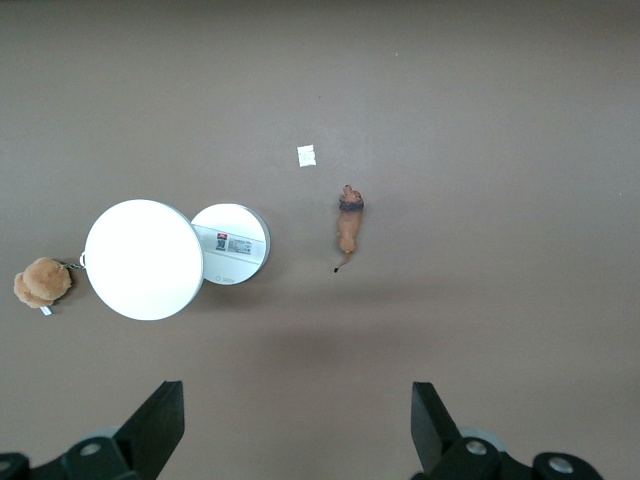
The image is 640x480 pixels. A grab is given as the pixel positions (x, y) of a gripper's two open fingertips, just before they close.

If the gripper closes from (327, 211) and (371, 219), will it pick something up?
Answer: Yes

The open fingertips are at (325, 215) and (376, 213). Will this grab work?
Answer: Yes

